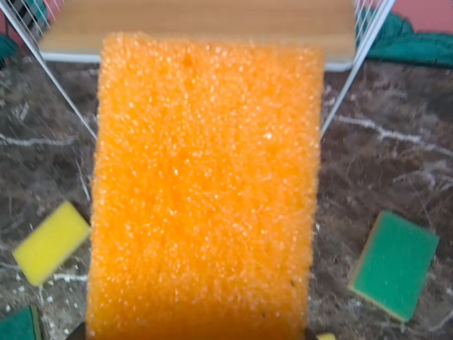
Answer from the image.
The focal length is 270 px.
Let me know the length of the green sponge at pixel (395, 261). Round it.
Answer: I'd put the green sponge at pixel (395, 261) at 5 inches.
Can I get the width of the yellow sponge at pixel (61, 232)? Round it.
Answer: About 3 inches, judging by the image.
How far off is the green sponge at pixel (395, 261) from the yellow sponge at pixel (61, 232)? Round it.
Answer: Somewhere around 19 inches.
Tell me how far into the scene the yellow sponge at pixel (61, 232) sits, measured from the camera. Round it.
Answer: Close to 17 inches.
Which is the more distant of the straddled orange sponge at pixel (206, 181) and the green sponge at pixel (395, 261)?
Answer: The green sponge is the farther one.
